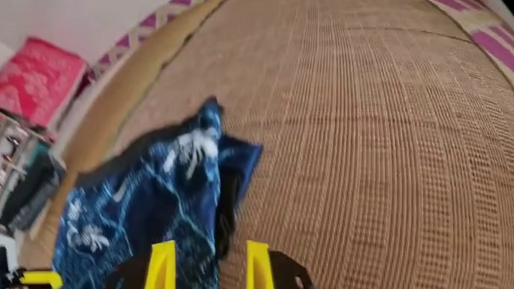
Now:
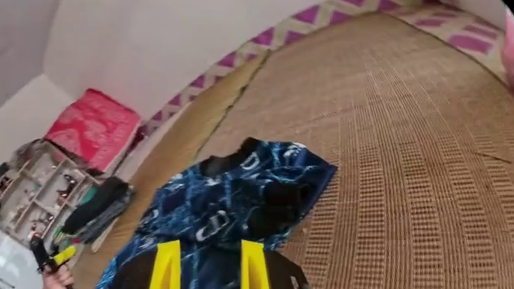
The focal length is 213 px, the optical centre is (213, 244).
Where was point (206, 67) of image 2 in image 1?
[159, 5]
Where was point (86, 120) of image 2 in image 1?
[26, 73]
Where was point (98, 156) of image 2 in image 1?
[39, 111]
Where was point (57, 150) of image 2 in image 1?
out of view
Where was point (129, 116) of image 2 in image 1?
[73, 62]
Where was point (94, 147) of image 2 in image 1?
[35, 102]
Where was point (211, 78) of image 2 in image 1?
[163, 17]
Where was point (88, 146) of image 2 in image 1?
[28, 102]
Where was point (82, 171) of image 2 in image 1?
[25, 129]
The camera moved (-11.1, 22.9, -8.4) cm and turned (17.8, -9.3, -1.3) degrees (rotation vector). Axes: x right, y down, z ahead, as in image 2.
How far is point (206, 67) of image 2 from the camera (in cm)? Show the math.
In image 1: (159, 5)
Lens distortion: too large to triangulate
Estimated depth ≈ 166.8 cm
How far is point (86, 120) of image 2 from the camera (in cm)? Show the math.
In image 1: (26, 73)
Lens distortion: too large to triangulate
Estimated depth ≈ 228.0 cm
